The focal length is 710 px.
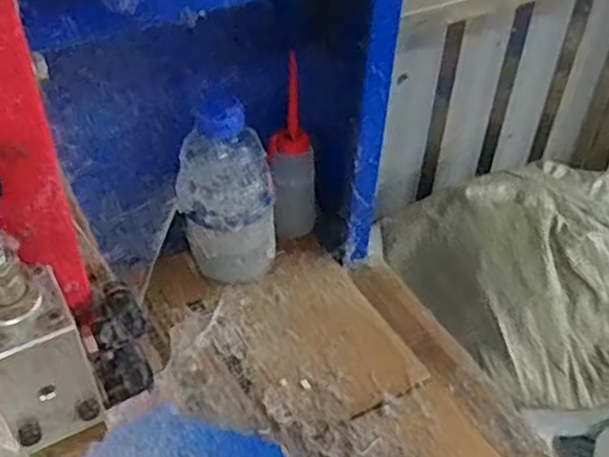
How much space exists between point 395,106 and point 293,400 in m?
0.422

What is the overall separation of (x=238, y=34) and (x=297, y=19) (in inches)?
2.11

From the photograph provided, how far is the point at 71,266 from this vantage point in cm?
27.7

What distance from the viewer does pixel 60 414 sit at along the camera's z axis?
0.273 meters

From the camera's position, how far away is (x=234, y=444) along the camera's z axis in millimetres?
551

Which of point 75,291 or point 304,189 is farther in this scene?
point 304,189

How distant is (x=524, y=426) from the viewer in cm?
59.0

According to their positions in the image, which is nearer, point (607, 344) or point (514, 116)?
point (607, 344)

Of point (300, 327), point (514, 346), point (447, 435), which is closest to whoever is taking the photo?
point (447, 435)

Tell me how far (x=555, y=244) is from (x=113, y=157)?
1.612 feet

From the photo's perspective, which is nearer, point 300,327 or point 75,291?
point 75,291

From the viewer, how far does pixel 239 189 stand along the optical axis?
1.981ft

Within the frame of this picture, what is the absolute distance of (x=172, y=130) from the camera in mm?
631

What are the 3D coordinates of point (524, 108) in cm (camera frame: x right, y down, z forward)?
(30.1, -16.4, 98.8)

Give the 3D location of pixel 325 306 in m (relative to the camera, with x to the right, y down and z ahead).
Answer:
(0.019, 0.072, 0.667)

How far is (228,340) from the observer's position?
2.078 ft

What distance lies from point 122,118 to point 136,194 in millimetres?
80

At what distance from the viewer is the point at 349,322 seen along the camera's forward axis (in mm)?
653

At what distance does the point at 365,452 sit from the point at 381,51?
31.3 centimetres

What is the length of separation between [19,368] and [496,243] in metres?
0.647

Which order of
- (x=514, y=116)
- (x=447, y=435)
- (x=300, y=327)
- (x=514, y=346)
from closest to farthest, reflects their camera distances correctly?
(x=447, y=435), (x=300, y=327), (x=514, y=346), (x=514, y=116)

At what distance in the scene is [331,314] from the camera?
0.660 meters

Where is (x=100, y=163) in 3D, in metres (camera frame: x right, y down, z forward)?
(-0.178, -0.056, 0.618)
